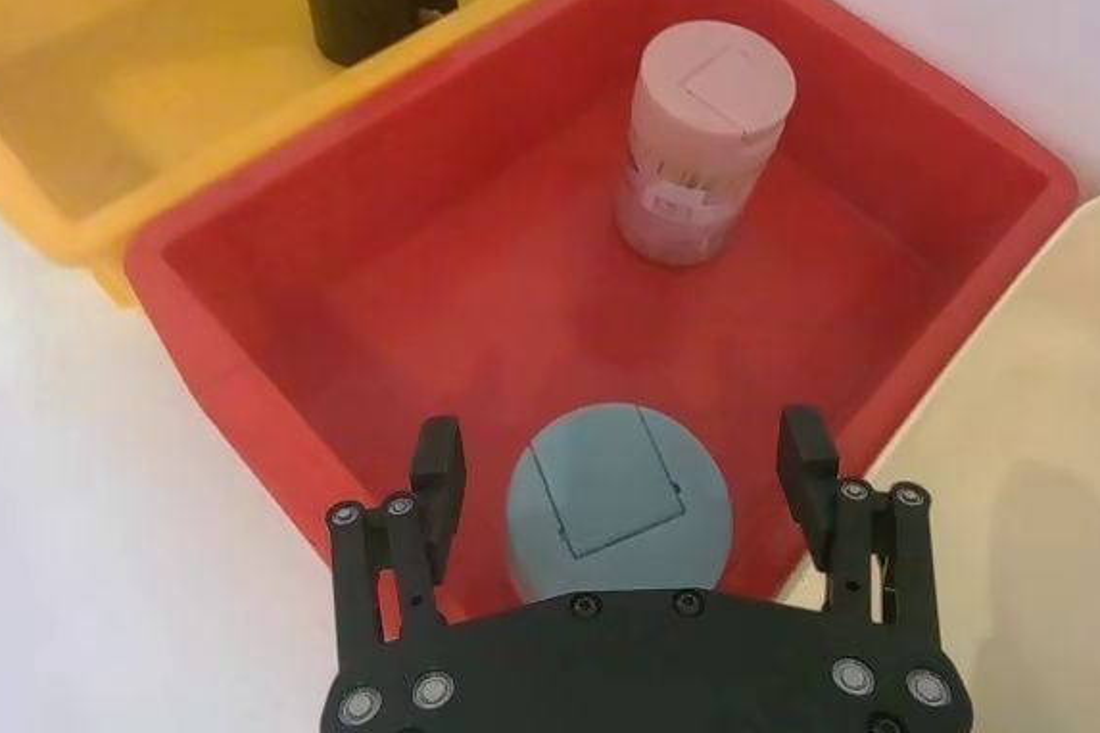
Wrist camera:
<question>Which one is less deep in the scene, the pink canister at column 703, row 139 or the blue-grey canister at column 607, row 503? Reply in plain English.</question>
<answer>It's the blue-grey canister.</answer>
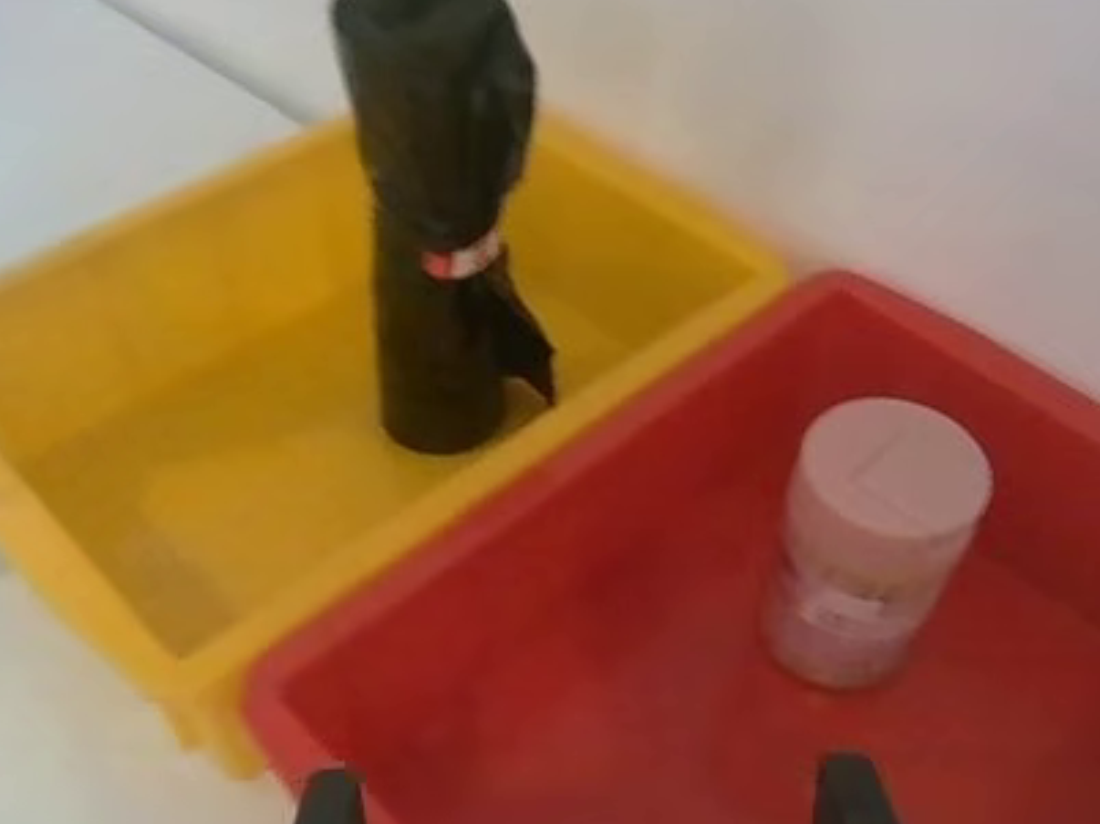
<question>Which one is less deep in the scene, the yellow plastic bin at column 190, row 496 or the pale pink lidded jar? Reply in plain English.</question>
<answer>It's the pale pink lidded jar.</answer>
